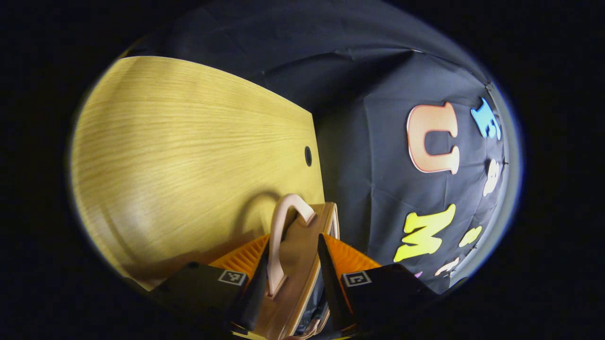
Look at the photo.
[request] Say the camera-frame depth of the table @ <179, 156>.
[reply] 6.9 centimeters
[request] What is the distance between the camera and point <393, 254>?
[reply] 49.5 centimeters
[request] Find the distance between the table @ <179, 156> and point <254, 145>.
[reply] 9.0 centimeters
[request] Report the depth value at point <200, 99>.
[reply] 7.9 centimeters
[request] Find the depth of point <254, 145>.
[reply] 15.3 centimeters
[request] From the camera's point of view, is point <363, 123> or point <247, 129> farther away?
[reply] point <363, 123>
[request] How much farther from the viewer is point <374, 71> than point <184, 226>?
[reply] 25.4 centimeters
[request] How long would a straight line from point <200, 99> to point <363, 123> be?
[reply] 42.7 centimeters
